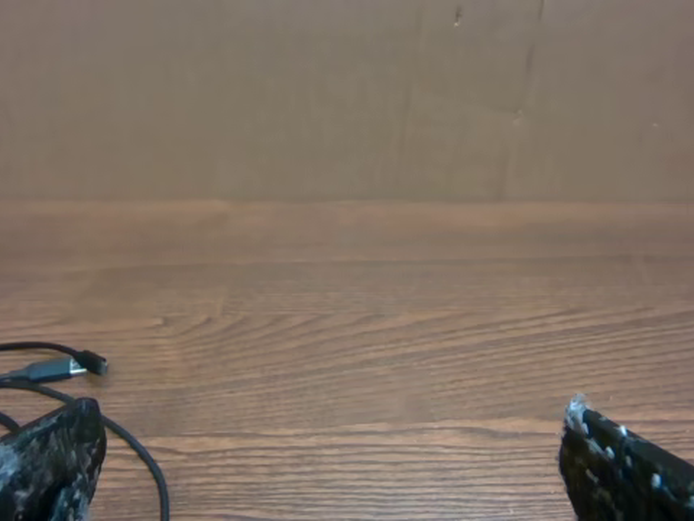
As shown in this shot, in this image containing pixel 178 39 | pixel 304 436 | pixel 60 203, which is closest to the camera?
pixel 304 436

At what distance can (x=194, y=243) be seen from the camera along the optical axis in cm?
50.0

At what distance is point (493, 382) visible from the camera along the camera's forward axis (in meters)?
0.345

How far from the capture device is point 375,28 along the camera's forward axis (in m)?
0.537

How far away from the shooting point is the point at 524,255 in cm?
51.8

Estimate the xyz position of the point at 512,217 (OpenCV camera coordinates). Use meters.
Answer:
(0.213, -0.055, 0.607)

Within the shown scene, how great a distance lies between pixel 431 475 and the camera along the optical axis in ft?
0.905

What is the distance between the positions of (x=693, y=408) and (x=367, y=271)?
0.921 ft

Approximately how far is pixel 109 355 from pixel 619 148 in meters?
0.666

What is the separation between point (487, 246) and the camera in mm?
531

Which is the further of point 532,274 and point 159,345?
point 532,274

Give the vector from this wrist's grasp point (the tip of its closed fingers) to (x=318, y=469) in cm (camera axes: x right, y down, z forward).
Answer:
(-1.4, 8.9, 18.0)

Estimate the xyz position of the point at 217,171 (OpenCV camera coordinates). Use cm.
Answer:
(-16.5, -11.3, 59.6)

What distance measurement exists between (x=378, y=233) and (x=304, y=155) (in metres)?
0.147

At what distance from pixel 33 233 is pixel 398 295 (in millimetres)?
397

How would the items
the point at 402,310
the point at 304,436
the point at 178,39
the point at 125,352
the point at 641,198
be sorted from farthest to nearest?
the point at 641,198, the point at 178,39, the point at 402,310, the point at 125,352, the point at 304,436

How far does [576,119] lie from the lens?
618 mm

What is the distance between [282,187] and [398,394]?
36.3 centimetres

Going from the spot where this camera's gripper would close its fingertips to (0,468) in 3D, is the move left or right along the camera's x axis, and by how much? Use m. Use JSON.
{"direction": "left", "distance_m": 0.047}

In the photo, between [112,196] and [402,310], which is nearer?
[402,310]

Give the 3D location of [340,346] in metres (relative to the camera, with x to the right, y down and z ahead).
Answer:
(-0.005, 0.068, 0.371)

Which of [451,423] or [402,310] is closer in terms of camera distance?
[451,423]

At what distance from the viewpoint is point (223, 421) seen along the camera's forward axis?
30.1cm

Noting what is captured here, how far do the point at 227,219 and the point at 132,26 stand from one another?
9.13 inches

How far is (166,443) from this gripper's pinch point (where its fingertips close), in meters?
0.230

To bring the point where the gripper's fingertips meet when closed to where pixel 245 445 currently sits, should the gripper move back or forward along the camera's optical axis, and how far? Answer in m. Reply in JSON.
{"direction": "forward", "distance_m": 0.192}

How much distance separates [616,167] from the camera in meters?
0.659
